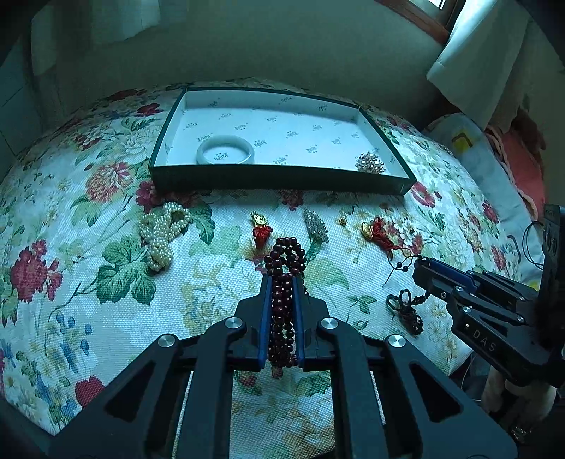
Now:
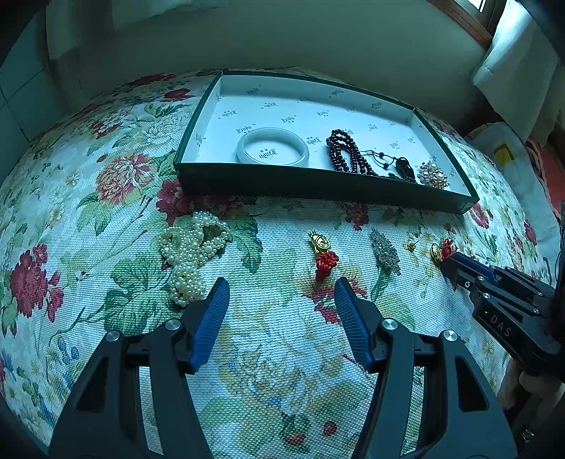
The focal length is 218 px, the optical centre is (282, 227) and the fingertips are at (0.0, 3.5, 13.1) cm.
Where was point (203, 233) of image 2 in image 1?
[171, 217]
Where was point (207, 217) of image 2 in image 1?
[174, 206]
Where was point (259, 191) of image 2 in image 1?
[213, 186]
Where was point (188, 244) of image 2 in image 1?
[160, 224]
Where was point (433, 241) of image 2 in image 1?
[367, 217]
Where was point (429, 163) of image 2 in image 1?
[368, 153]
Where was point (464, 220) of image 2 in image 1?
[405, 200]
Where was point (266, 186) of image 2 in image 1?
[219, 181]
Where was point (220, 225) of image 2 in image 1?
[183, 211]
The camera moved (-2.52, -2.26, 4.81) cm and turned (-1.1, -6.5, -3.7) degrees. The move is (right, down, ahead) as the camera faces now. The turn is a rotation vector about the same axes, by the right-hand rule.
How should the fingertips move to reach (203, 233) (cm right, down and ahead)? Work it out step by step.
In image 1: (171, 217)
Lens distortion: too large to triangulate
Estimated depth ≈ 13.7 cm
Right of the camera ≈ -5.2 cm
Down from the camera ≈ 0.4 cm
Offset = (right, down, depth) − fingertips = (-5.2, 0.4, 13.7) − (0.0, 3.5, 13.1) = (-5.2, -3.1, 0.6) cm
Between the fingers? no
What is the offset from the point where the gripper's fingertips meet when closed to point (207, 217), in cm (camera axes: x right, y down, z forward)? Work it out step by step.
In image 1: (174, 206)
Lens distortion: too large to triangulate
Estimated depth ≈ 14.4 cm
Right of the camera ≈ -5.2 cm
Down from the camera ≈ -0.7 cm
Offset = (right, down, depth) − fingertips = (-5.2, -0.7, 14.4) − (0.0, 3.5, 13.1) = (-5.2, -4.2, 1.3) cm
Between the fingers? no
